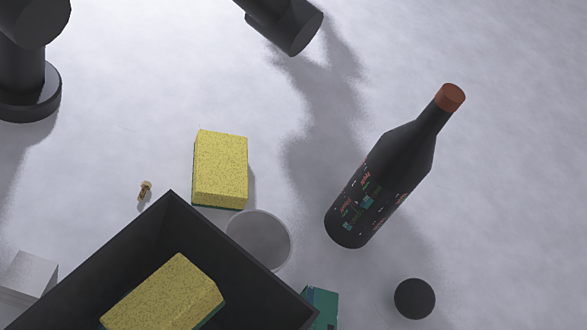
which farther the cube at <27, 280> vs the sponge at <220, 171>:
the sponge
distance from camera to point <259, 296>:
62.0 centimeters
range to the ball at <414, 299>:
77.7 centimeters
